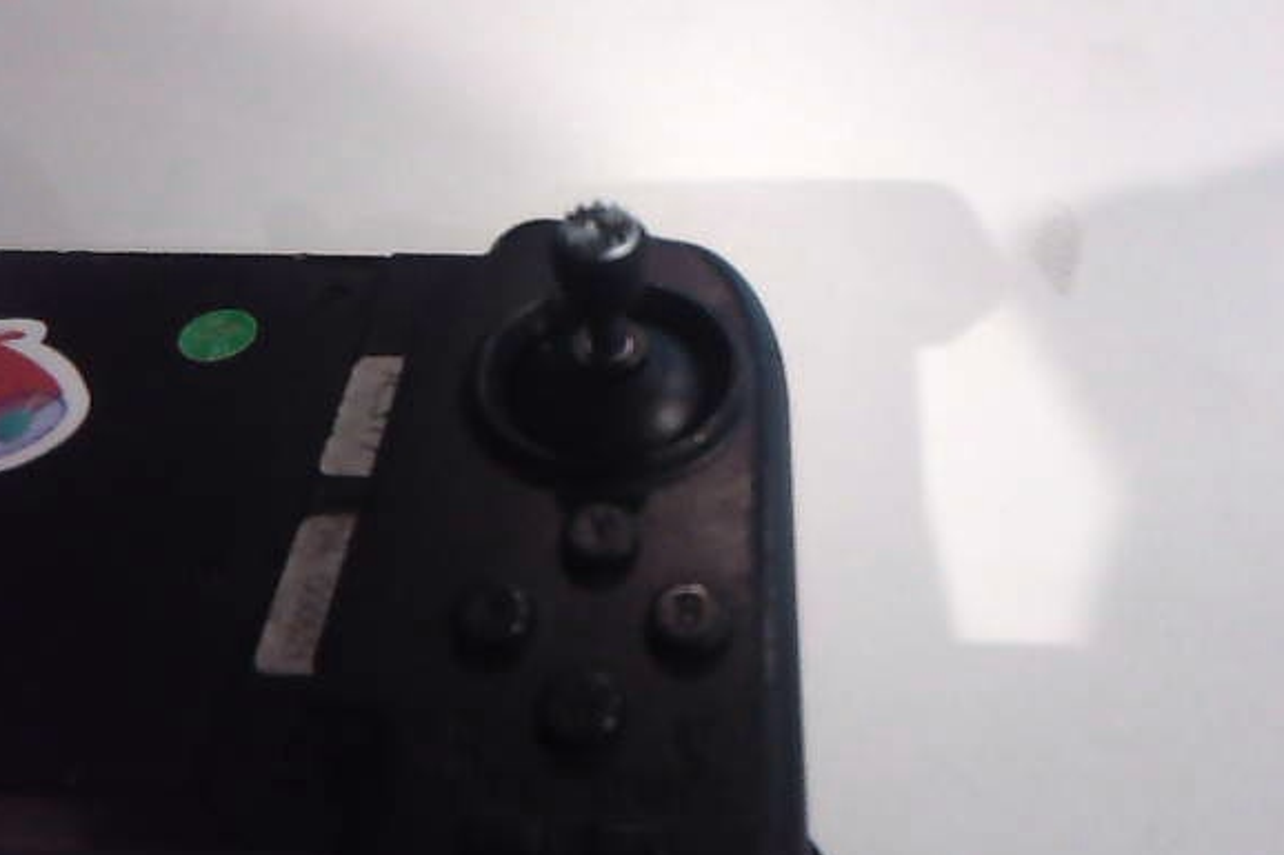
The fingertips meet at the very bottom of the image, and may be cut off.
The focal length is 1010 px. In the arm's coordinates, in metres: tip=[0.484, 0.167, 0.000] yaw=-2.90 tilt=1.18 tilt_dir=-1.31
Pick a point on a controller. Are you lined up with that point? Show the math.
Controller: pixel (398, 571)
Spot straight below the gripper: (580, 849)
Offset right in the picture ≈ -0.017 m
Offset up in the picture ≈ 0.019 m
Picture right, in the arm's axes = (cos(yaw), sin(yaw)) = (cos(-2.90), sin(-2.90)) = (-0.971, -0.239)
Picture up, in the arm's axes = (-sin(yaw), cos(yaw)) = (0.239, -0.971)
Move = offset right * picture right + offset up * picture up = -0.017 * (-0.971, -0.239) + 0.019 * (0.239, -0.971) = (0.021, -0.014) m
Goal = tip + move = (0.484, 0.167) + (0.021, -0.014) = (0.505, 0.153) m
Distance to move = sqrt(0.021^2 + (-0.014)^2) = 0.025 m
Lined up (within 0.02 m)? 0.025 >= 0.02, so no
